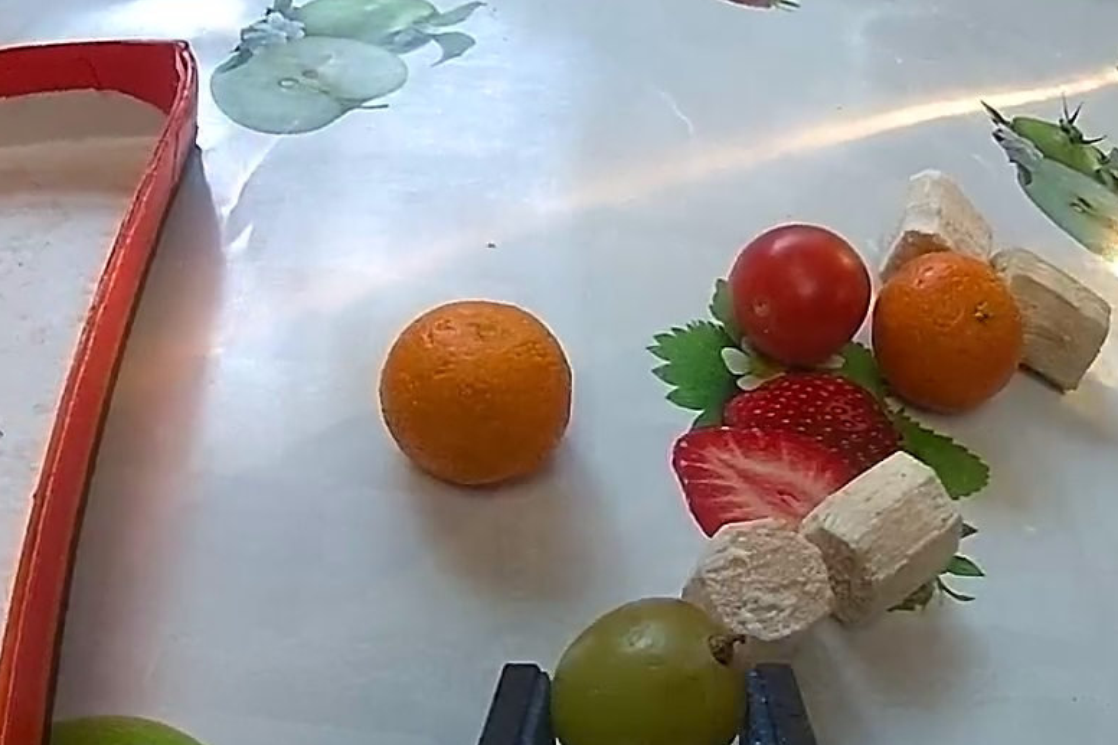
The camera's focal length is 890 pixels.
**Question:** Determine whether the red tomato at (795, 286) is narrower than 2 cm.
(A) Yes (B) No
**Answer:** B

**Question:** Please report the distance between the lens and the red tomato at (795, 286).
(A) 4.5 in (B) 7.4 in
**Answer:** B

